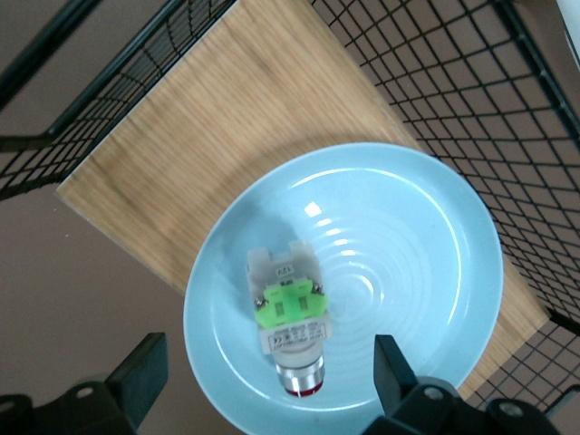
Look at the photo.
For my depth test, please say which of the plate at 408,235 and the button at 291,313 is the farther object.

plate

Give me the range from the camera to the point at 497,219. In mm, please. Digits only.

205

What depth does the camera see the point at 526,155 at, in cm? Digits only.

14

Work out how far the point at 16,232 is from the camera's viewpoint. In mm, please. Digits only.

310

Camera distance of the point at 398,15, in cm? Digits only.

13

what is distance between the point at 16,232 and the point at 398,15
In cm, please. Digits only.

35

